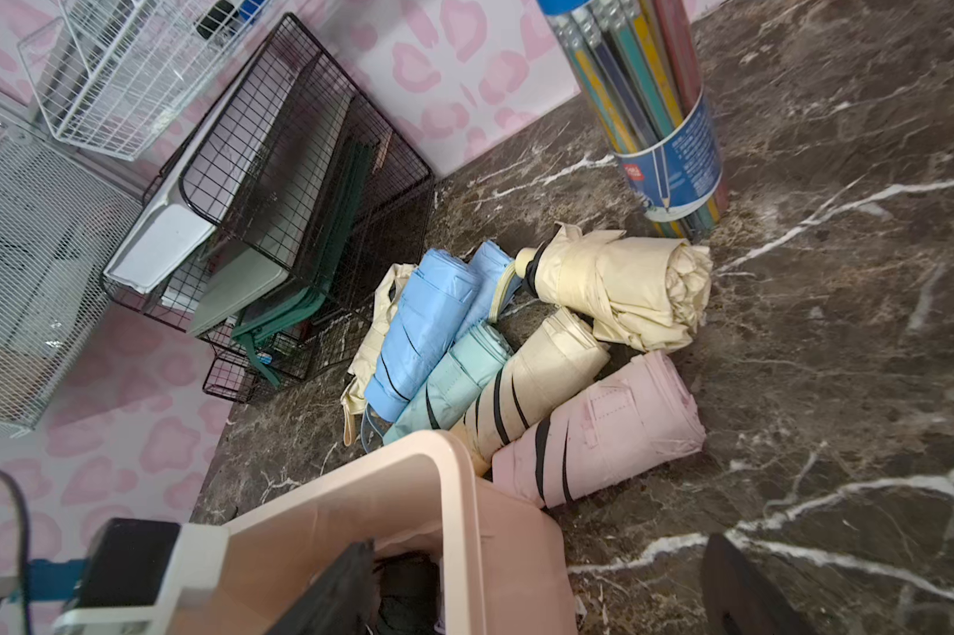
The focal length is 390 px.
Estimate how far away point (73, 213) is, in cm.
57.0
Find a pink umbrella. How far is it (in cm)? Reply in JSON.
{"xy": [602, 426], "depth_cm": 25.4}
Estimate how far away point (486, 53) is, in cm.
50.5
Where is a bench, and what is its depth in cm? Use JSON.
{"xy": [867, 353], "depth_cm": 23.0}
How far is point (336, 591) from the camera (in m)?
0.082
